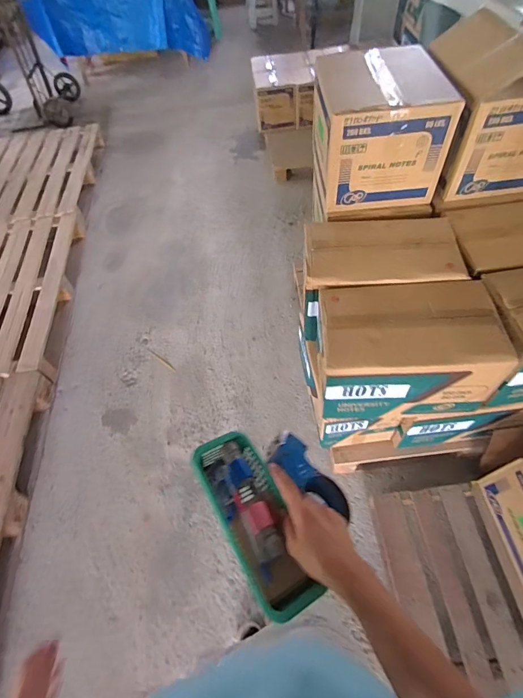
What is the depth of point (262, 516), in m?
0.457
